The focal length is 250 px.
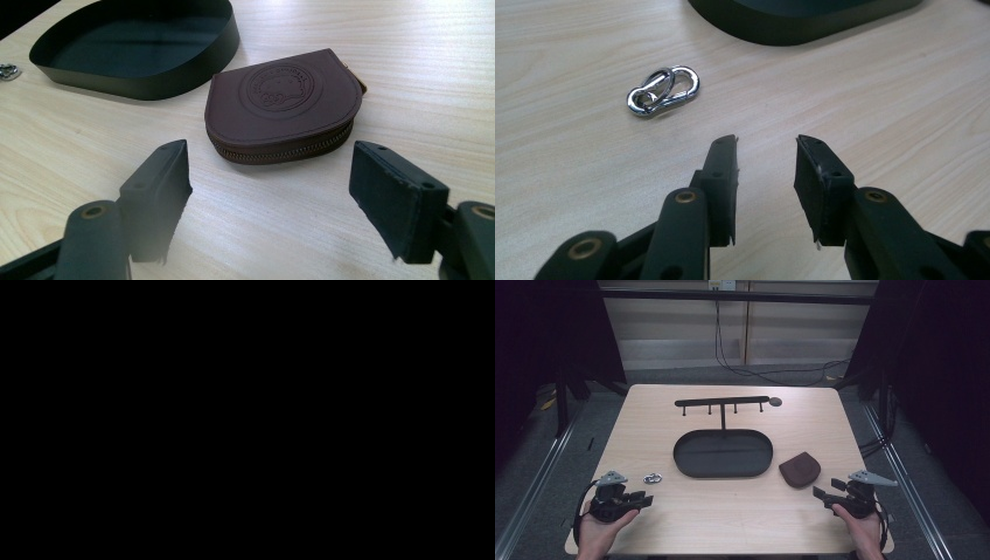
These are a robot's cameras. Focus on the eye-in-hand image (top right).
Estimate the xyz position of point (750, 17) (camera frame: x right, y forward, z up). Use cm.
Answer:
(0.5, 18.0, 8.7)

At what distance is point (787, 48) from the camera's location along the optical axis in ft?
0.675

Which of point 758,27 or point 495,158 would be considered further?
point 758,27

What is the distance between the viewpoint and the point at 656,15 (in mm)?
192

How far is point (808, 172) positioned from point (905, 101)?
170 millimetres

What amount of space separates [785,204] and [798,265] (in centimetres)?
3.4

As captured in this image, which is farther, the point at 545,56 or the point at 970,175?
the point at 970,175

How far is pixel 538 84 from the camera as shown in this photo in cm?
15.4

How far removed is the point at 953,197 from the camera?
180mm

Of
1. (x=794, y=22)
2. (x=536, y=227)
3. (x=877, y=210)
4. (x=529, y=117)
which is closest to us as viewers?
(x=877, y=210)

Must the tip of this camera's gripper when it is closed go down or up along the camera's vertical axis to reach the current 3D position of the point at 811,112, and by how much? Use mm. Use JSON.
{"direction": "up", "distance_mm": 28}

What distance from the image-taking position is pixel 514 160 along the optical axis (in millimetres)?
135

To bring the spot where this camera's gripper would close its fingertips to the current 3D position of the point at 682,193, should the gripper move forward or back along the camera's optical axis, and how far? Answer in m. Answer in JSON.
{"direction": "back", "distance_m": 0.040}

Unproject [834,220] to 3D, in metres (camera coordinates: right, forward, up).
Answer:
(0.028, 0.077, -0.025)

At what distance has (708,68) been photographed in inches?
7.19

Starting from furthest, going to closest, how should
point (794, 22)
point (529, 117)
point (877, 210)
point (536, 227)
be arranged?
point (794, 22)
point (529, 117)
point (536, 227)
point (877, 210)

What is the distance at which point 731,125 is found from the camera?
0.168 meters

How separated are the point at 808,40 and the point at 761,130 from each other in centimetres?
9.4

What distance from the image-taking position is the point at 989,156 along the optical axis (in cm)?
20.2

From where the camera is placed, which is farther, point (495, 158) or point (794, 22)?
point (794, 22)

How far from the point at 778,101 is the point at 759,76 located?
2.5 centimetres

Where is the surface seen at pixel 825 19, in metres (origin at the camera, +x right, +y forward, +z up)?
(0.064, 0.193, 0.093)

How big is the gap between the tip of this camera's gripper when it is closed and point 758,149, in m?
0.051

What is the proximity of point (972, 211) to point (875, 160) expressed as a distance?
3.06 inches

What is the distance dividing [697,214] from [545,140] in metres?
0.127

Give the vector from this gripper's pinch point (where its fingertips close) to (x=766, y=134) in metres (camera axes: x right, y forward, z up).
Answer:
(0.006, 0.057, 0.011)

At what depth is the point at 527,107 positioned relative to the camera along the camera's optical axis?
0.481 ft
